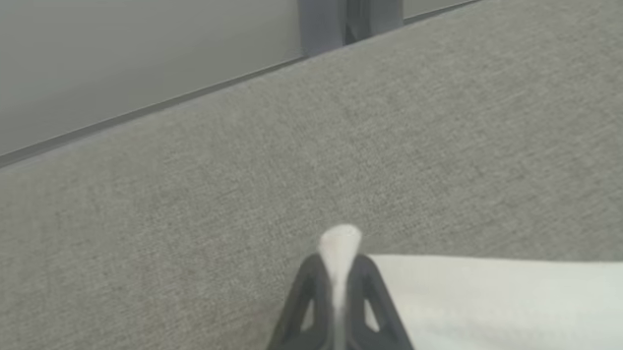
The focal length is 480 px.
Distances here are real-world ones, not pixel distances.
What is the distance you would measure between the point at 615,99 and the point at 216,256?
0.418ft

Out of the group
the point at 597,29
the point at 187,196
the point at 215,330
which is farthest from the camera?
the point at 597,29

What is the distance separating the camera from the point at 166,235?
0.124 meters

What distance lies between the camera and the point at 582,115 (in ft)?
0.464

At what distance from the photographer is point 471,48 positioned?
0.160 metres

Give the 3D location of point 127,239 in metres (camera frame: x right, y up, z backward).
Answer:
(-0.046, -0.016, -0.123)

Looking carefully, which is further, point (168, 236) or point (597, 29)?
point (597, 29)

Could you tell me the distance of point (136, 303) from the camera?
11.3 centimetres

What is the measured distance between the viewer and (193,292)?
0.376ft

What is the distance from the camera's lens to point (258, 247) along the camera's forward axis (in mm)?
121

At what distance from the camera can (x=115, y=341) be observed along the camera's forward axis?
4.27 inches

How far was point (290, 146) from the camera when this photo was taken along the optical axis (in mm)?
139

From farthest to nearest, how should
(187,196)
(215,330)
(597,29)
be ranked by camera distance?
(597,29) → (187,196) → (215,330)

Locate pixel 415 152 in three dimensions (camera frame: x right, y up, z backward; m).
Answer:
(0.029, 0.006, -0.136)

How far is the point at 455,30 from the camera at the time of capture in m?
0.167

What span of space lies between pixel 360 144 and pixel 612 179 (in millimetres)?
71

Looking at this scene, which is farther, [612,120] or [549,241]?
[612,120]

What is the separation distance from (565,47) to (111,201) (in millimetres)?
147

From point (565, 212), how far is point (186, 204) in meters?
0.100

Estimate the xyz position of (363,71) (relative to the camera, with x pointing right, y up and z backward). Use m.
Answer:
(0.017, 0.032, -0.156)

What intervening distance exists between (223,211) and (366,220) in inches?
1.45

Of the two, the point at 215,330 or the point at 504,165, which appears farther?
the point at 504,165
